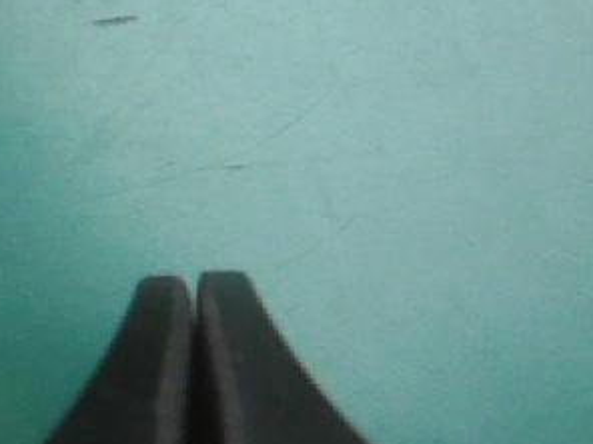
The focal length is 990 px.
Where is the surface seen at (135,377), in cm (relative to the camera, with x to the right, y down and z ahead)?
(-1.5, 1.4, 9.2)

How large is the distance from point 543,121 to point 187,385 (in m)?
0.146

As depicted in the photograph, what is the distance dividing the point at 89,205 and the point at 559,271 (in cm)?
9.9

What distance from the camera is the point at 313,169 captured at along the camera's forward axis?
0.213 meters

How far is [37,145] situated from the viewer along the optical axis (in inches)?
8.08

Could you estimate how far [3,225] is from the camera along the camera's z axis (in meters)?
0.203

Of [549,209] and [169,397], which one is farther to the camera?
[549,209]

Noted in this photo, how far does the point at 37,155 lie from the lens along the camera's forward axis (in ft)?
0.672

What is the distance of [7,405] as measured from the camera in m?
0.199

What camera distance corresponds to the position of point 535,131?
8.66 inches

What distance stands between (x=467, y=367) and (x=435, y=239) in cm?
2.6

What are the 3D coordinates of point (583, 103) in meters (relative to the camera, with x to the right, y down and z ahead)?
(0.062, -0.026, 0.222)

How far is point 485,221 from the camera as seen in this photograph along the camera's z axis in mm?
217

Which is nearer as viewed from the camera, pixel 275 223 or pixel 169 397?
pixel 169 397

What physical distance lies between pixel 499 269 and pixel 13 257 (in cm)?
10.1

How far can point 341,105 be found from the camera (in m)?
0.215

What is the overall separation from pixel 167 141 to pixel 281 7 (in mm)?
39

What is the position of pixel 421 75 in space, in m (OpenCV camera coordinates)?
(0.027, -0.032, 0.218)

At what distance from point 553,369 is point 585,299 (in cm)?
1.6

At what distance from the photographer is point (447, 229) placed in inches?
8.47
